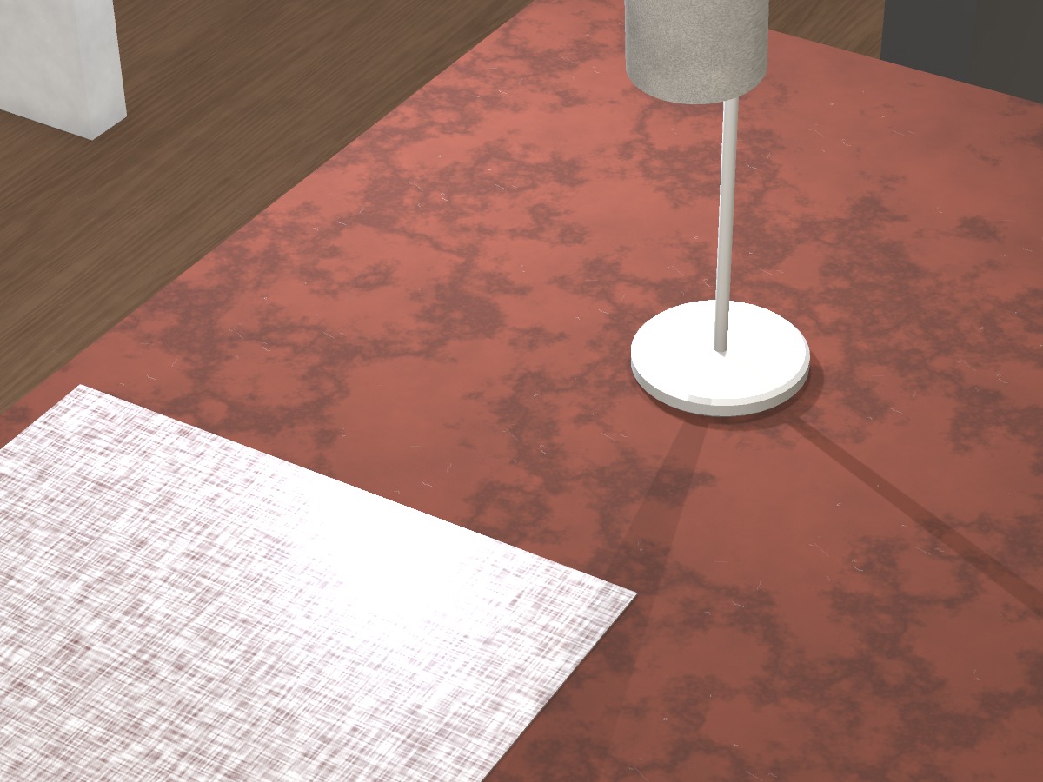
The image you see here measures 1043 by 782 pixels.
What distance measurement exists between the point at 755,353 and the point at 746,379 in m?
0.029

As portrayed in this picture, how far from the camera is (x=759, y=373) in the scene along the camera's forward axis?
5.094 ft

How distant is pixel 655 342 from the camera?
158.0 centimetres

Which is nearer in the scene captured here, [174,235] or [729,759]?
[729,759]

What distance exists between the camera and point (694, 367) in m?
1.559

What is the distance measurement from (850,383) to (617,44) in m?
0.463

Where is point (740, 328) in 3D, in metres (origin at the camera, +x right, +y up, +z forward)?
(0.140, 0.040, 1.591)

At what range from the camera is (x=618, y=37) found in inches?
76.06

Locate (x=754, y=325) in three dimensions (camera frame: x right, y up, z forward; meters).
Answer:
(0.150, 0.042, 1.594)

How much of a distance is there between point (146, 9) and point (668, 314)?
6.472 feet

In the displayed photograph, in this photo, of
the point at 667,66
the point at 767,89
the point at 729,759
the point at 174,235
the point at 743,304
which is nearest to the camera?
the point at 667,66

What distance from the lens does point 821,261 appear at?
1677 millimetres

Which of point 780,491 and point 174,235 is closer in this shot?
point 780,491

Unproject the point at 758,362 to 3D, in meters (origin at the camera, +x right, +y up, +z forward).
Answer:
(0.149, 0.018, 1.562)

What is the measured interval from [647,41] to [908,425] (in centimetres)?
41.1

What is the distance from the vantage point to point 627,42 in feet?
4.052

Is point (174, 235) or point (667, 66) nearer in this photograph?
point (667, 66)

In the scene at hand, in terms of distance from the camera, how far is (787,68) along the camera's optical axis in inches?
74.42

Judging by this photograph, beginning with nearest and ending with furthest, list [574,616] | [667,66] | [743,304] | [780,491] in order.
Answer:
[667,66] < [574,616] < [780,491] < [743,304]

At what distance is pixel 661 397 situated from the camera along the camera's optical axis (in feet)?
5.076

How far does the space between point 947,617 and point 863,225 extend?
40.4 cm

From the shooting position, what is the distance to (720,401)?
1.532m

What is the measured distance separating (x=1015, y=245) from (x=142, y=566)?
646 millimetres
